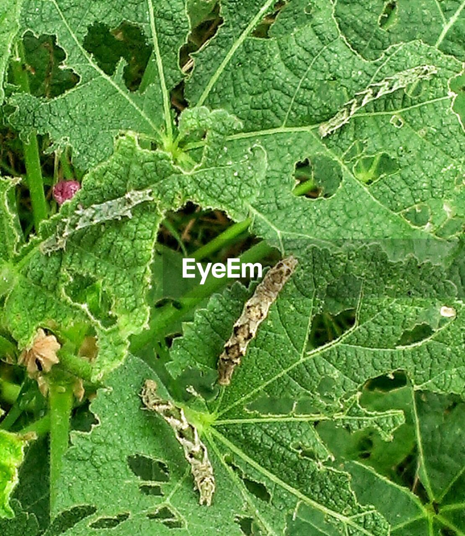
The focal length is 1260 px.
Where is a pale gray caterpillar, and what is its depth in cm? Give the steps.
Position in the image: (253, 318)
Edges: (218, 382), (290, 256)
Apparent span = √((290 − 218)² + (382 − 256)²) = 145 px
Actual span ≈ 3.5 cm
Distance from the camera = focal length × actual span ÷ apparent span = 1260 × 3.5 ÷ 145 = 30.4 cm
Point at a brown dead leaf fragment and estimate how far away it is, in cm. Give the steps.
Position in the image: (40, 354)
Edges: (28, 373), (53, 335)
Apparent span = √((53 − 28)² + (373 − 335)²) = 45 px
Actual span ≈ 1.1 cm
Distance from the camera = focal length × actual span ÷ apparent span = 1260 × 1.1 ÷ 45 = 30.8 cm
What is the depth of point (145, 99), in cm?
31.3
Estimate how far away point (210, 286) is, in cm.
34.9
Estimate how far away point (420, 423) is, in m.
0.37
